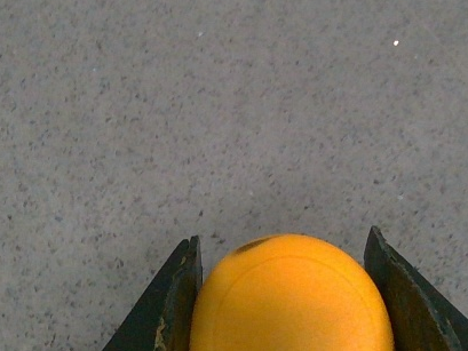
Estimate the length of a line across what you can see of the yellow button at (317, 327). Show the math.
Actual span ≈ 3.5 cm
Endpoints: (192, 327), (390, 327)
Span in the image = 390 - 192 = 198 px
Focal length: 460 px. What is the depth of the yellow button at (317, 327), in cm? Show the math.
Distance from the camera = focal length * actual span / span in the image = 460 * 3.5 / 198 = 8.1 cm
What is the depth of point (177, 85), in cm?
27.4
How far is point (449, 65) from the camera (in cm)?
30.8
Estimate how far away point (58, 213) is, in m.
0.22
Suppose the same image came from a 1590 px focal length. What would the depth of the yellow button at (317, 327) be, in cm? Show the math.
Distance from the camera = focal length * actual span / span in the image = 1590 * 3.5 / 198 = 28.1 cm
